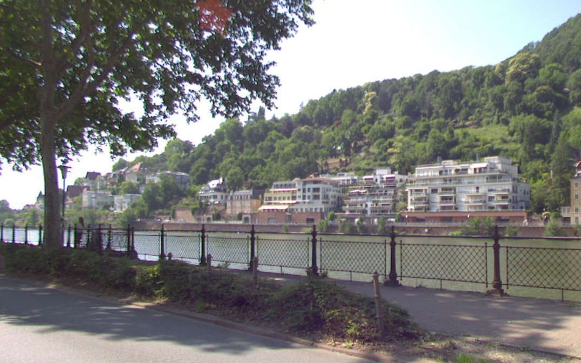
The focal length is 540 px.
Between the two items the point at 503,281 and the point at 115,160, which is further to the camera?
the point at 115,160

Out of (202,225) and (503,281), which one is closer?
(503,281)

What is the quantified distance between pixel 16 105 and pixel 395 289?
30.2 m

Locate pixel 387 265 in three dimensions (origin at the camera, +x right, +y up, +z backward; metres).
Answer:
(2.17, -1.81, -11.69)

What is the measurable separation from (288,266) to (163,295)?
4.25 metres

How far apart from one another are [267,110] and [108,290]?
12253 mm

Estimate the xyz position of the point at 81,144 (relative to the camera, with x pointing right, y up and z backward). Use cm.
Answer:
(-1398, 234, -3855)

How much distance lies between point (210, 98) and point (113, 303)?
589 inches

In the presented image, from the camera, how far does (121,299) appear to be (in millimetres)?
11245

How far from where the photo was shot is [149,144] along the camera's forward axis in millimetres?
30596

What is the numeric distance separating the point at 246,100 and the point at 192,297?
14255mm

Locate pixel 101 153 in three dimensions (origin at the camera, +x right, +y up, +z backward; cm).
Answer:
(-1160, 160, -3518)

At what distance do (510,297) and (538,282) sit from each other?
590mm

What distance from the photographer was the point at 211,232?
16.8m

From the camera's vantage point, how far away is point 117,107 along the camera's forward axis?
36.5m

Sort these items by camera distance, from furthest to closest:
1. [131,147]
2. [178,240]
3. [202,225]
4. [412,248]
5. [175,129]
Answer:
[131,147]
[175,129]
[178,240]
[202,225]
[412,248]

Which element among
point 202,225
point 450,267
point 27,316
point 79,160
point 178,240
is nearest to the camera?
point 27,316

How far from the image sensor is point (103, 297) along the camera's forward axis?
1165 cm

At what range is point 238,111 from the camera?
2410 cm

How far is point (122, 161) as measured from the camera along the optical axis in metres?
35.0

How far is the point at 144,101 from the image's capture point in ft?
92.2

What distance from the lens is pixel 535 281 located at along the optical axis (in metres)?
9.11
